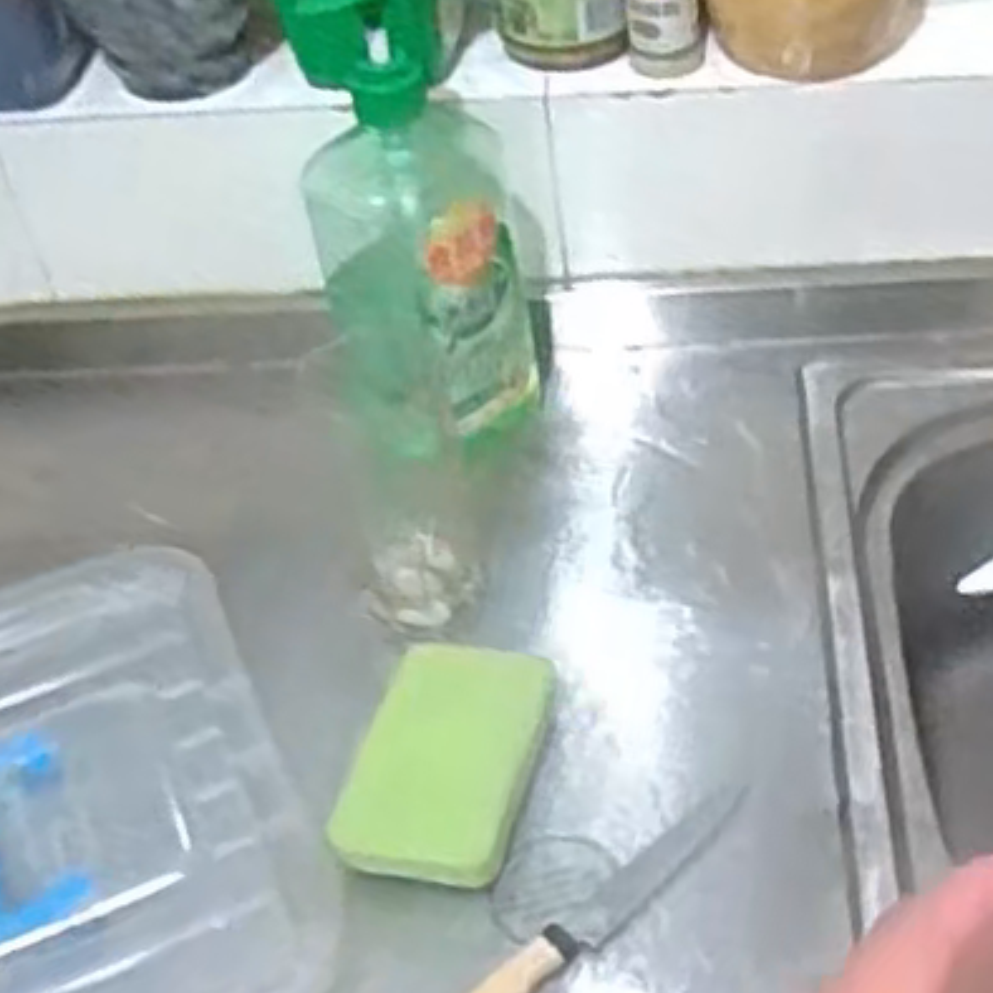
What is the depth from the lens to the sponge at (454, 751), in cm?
69.4
